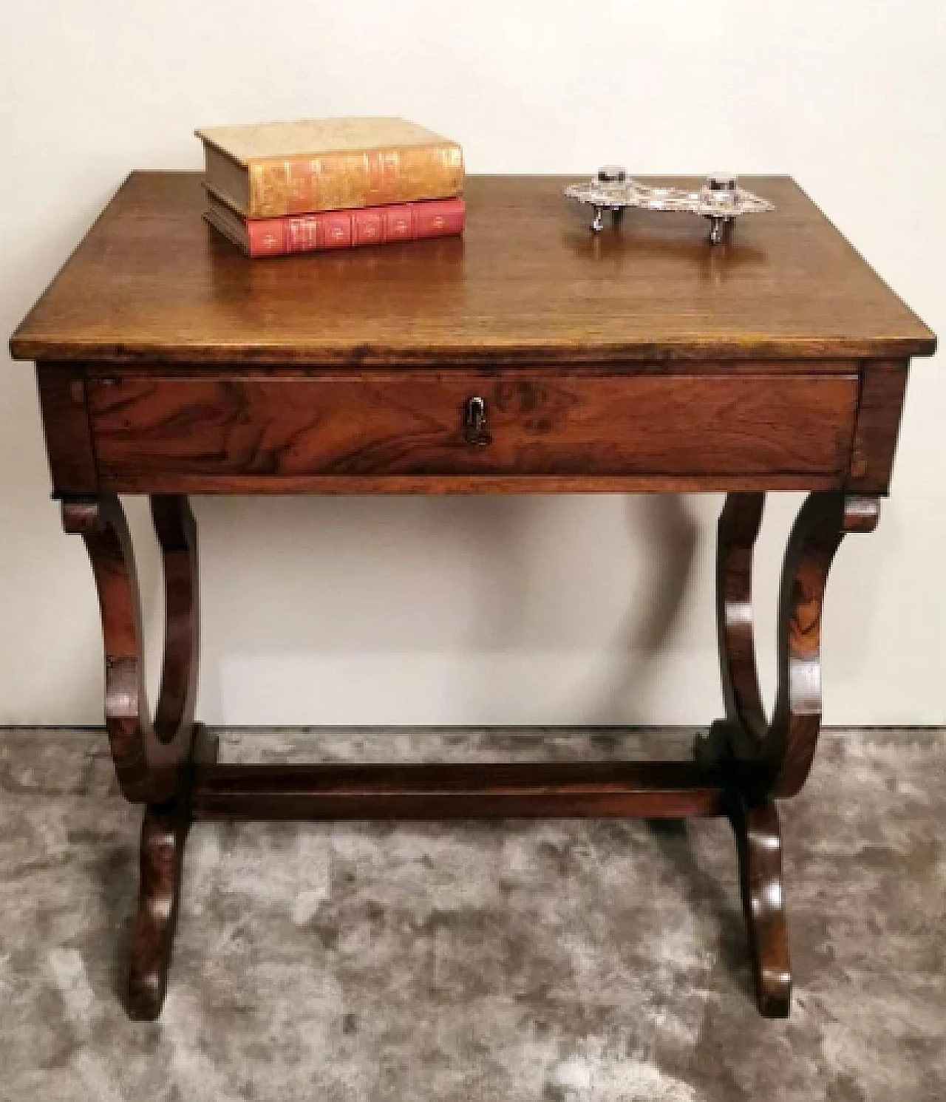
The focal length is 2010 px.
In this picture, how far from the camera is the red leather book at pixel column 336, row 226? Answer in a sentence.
Relative to the camera, the red leather book at pixel column 336, row 226 sits at a depth of 1.72 m.

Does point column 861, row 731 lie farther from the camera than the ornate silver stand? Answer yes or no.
yes

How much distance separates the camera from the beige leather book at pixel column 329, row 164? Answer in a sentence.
Measured from the camera, the beige leather book at pixel column 329, row 164 is 1.70 m away.

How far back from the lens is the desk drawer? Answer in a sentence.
Along the camera's viewing axis, the desk drawer is 1.61 m out.

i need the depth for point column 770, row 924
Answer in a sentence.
The range from the camera to point column 770, row 924 is 1.94 m.

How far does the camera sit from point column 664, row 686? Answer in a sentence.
The picture puts point column 664, row 686 at a depth of 2.30 m.

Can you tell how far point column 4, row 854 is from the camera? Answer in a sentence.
Point column 4, row 854 is at a depth of 2.11 m.

